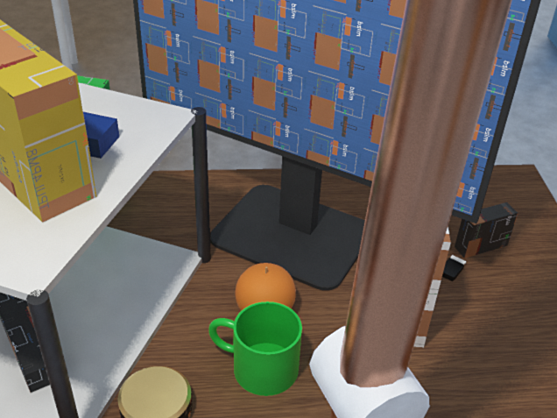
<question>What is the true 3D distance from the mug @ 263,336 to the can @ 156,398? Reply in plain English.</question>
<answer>approx 0.166m</answer>
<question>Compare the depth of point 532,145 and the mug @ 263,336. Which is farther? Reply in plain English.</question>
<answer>The more distant is point 532,145.</answer>
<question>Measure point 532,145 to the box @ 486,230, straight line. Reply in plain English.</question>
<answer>~1.513m</answer>
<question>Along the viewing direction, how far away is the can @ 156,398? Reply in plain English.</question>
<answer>It's roughly 0.836m from the lens.</answer>
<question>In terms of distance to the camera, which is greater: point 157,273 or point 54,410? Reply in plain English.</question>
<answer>I think point 157,273.</answer>
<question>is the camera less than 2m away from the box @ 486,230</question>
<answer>Yes</answer>
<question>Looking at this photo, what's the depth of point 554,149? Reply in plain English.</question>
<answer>Roughly 2.434m from the viewpoint.</answer>
